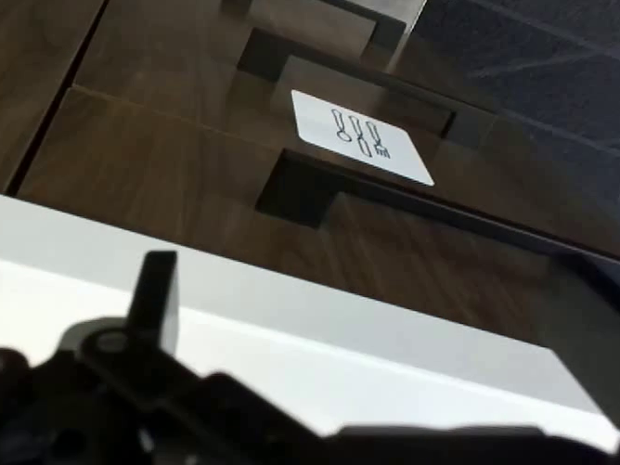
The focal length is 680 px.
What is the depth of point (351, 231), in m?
0.365
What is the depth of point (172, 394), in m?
0.094
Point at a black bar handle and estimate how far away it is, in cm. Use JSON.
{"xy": [305, 182], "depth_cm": 34.1}
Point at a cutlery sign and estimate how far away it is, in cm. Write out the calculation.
Position in the image: (342, 131)
Endpoints: (294, 113), (422, 160)
Size in the image = √((422 - 294)² + (160 - 113)²) = 136 px
Real size ≈ 10.2 cm
Depth = focal length · real size / size in the image = 680 · 10.2 / 136 = 51.0 cm
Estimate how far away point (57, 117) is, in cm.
36.7
